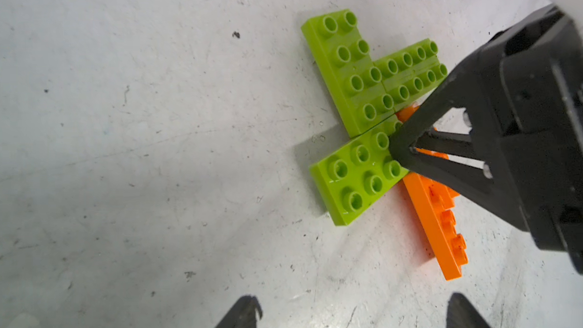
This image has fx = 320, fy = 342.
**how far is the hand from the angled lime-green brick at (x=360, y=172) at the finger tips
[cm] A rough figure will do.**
7

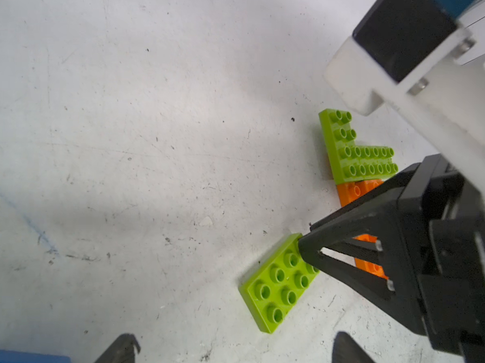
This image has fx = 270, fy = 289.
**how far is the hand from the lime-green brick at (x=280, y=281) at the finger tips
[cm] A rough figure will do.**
9

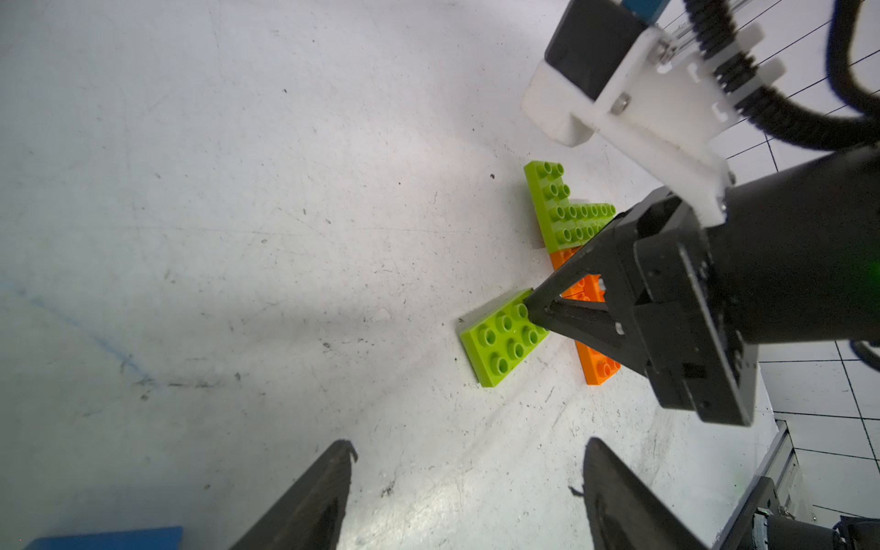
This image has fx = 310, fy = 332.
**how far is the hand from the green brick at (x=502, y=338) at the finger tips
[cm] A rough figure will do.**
9

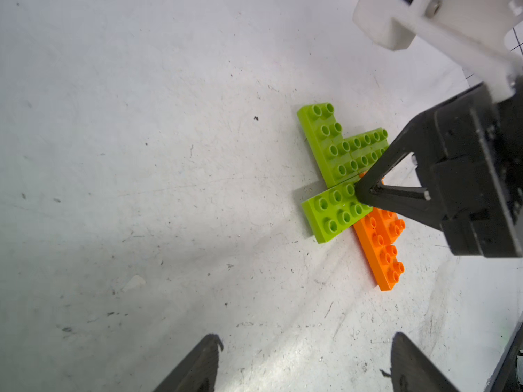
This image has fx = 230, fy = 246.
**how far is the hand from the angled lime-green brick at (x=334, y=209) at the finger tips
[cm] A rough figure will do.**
10

